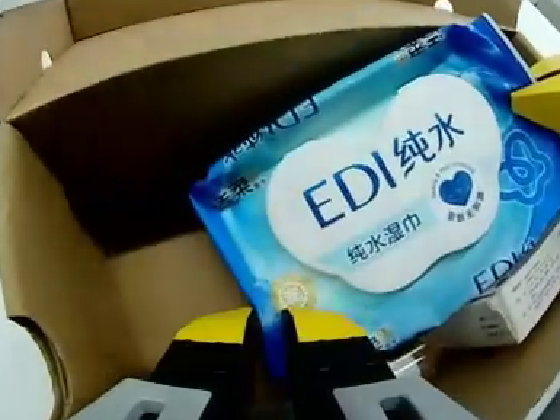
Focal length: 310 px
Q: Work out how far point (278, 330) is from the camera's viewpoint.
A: 0.120 metres, roughly.
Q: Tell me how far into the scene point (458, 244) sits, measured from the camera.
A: That's 0.112 metres.
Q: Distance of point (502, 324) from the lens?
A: It's about 0.097 metres away.
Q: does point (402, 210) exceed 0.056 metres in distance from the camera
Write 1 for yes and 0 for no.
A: 1
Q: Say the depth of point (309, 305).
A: Maybe 0.123 metres.
